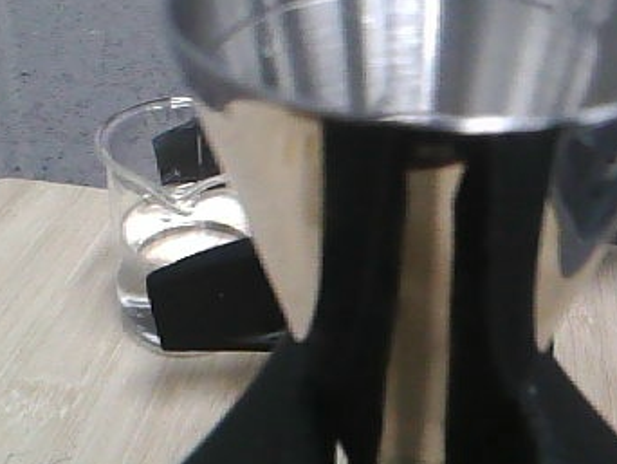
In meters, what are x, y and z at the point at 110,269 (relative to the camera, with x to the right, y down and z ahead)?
(-0.063, 0.011, 0.301)

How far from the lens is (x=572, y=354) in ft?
0.873

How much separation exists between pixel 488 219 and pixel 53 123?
0.380m

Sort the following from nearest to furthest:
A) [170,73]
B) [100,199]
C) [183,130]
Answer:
[183,130] < [100,199] < [170,73]

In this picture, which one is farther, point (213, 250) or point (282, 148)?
point (213, 250)

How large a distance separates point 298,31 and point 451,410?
43mm

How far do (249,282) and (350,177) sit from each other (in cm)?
16.8

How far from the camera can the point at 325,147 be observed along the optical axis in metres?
0.062

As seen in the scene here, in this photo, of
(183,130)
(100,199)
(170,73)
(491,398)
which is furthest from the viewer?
(170,73)

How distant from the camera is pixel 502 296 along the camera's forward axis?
73 mm

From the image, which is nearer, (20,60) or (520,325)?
(520,325)

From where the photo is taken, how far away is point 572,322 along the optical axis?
0.912 ft

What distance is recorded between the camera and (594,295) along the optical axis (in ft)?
0.947

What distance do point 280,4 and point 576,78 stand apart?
0.034m

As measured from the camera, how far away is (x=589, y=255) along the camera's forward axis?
76 millimetres

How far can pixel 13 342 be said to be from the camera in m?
0.273

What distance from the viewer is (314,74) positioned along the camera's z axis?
0.099 m

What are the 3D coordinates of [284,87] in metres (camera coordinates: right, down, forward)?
(-0.003, -0.016, 0.098)

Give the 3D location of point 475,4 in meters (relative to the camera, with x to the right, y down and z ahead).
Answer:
(0.019, -0.026, 0.098)

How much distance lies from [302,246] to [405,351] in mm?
14

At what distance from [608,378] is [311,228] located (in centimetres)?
21.2

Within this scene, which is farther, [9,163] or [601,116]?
[9,163]

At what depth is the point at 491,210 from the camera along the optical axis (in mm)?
64
